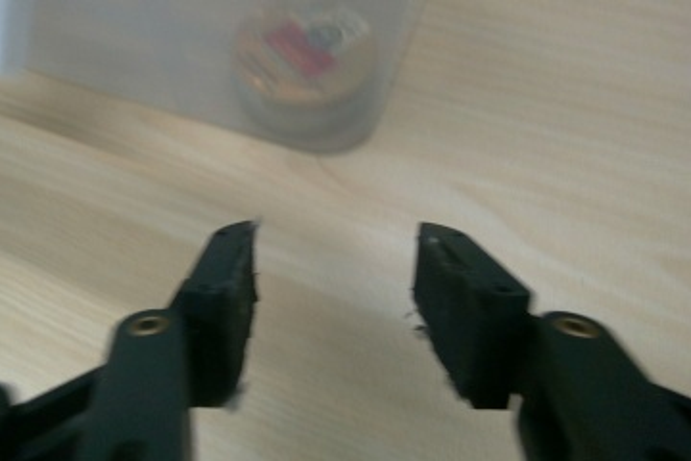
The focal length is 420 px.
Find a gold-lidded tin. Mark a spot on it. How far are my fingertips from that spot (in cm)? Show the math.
Where the fingertips would meet: at (331, 254), depth ~ 11.2 cm
Gold-lidded tin: at (304, 47), depth ~ 24.7 cm
Ahead = object depth - fingertip depth = 24.7 - 11.2 = 13.5 cm
Right of the fingertips ~ -0.6 cm
Down from the fingertips ~ -11.5 cm
Straight-line distance = sqrt(ahead**2 + right**2 + down**2) = sqrt(13.5**2 + (-0.6)**2 + (-11.5)**2) = 17.7 cm
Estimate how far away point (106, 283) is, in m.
0.182
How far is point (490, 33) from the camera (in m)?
0.249
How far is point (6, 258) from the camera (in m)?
0.189
